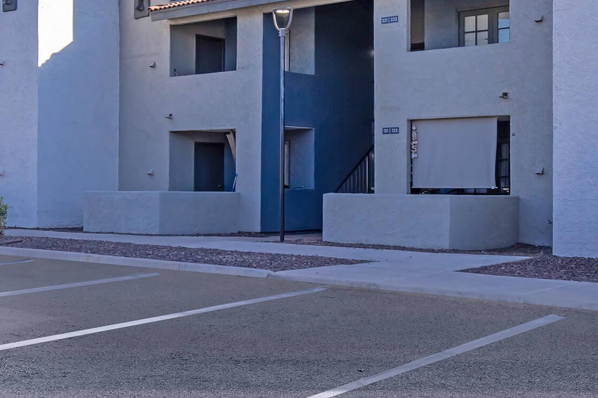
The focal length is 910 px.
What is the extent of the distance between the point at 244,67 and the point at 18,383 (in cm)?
1589

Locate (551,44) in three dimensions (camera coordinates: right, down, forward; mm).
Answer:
(4676, -2864, 16615)

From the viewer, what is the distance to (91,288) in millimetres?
12047

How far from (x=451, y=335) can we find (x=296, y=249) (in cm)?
810

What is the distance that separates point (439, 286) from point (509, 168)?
7.72 meters

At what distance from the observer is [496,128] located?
1826cm

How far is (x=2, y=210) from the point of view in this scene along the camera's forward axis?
20.0 metres

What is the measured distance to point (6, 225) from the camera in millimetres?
23609

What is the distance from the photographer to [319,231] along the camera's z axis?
22790 mm

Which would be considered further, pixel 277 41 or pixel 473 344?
pixel 277 41

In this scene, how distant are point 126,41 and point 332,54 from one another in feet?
19.2

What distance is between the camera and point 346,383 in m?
6.74

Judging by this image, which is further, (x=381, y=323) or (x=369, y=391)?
(x=381, y=323)

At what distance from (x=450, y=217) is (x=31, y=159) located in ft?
38.8

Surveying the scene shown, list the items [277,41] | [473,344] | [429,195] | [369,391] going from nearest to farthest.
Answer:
[369,391] < [473,344] < [429,195] < [277,41]

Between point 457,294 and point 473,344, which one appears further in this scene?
point 457,294

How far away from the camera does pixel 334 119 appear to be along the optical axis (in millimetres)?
23037

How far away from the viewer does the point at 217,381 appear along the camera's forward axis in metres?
6.80

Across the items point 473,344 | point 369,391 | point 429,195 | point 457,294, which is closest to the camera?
point 369,391

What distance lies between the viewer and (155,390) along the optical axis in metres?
6.52

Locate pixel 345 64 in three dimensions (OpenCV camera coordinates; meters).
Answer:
(1.21, -3.49, 23.36)

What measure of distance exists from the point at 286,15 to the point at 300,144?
6036mm

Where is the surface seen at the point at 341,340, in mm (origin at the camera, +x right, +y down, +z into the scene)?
(388, 1297, 8368)
